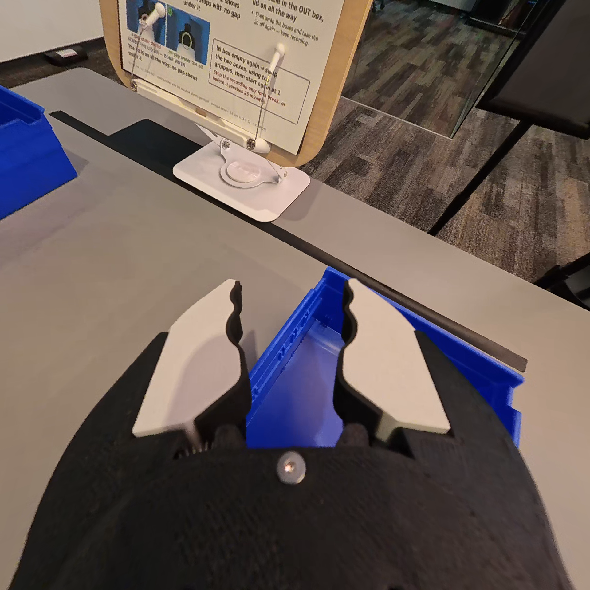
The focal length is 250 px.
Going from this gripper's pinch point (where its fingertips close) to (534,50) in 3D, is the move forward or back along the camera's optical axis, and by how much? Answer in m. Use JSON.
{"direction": "forward", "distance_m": 0.309}

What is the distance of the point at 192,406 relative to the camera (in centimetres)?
6.6

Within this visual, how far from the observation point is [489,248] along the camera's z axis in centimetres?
150.5

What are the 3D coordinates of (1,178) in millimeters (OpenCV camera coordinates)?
(-406, -161, 342)

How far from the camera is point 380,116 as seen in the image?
222.6 centimetres

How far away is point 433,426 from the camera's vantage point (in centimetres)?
6.2

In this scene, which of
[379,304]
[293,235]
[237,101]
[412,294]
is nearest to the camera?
[379,304]

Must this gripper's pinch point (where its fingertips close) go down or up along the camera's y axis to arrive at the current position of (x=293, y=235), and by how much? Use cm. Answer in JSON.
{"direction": "up", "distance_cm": 9.4}

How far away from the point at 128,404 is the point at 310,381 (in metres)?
0.258

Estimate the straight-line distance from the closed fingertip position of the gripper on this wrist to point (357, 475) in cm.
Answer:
10.6

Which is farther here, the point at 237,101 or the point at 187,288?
the point at 187,288

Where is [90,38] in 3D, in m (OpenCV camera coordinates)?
(-1.816, -2.278, 2.202)

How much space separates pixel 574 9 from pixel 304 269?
62.1cm

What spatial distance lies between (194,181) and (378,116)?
2.436 meters

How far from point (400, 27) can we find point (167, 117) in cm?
526.8

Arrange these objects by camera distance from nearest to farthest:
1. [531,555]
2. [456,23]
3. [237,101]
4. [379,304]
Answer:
[531,555]
[379,304]
[237,101]
[456,23]

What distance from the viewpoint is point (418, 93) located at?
2576 mm

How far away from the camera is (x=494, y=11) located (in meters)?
4.058

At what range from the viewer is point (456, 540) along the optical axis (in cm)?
4.1

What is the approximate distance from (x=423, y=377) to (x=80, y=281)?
42.2 cm

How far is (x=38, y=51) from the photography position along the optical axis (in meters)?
1.974

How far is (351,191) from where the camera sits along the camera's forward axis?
1632 mm

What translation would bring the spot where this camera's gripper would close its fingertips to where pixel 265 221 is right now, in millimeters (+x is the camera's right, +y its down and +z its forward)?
(-50, -121, 280)

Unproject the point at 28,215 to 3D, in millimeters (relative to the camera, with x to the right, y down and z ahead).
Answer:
(-407, -122, 378)

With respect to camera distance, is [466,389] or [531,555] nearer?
[531,555]

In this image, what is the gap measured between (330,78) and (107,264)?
36.5 centimetres

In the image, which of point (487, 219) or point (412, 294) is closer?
point (412, 294)
